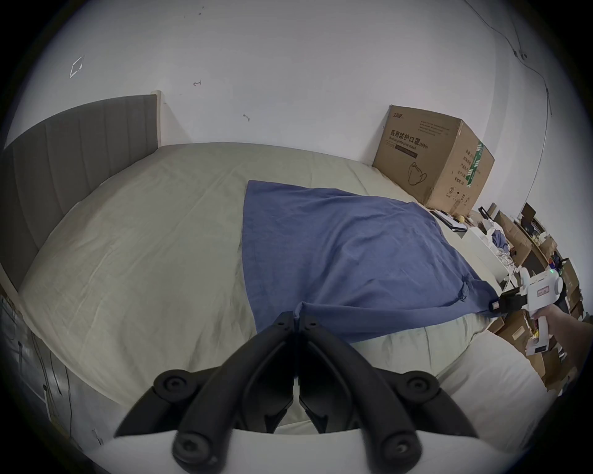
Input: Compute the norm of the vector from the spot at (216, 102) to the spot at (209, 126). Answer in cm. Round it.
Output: 15 centimetres
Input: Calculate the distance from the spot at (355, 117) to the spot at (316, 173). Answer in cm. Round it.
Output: 69 centimetres
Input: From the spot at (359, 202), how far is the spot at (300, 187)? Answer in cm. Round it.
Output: 18 centimetres
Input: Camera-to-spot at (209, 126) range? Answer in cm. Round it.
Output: 85 centimetres
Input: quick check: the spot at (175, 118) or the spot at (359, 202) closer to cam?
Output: the spot at (359, 202)
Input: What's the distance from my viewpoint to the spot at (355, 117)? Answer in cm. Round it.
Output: 95 centimetres
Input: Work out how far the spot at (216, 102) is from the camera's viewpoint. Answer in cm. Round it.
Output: 77 centimetres
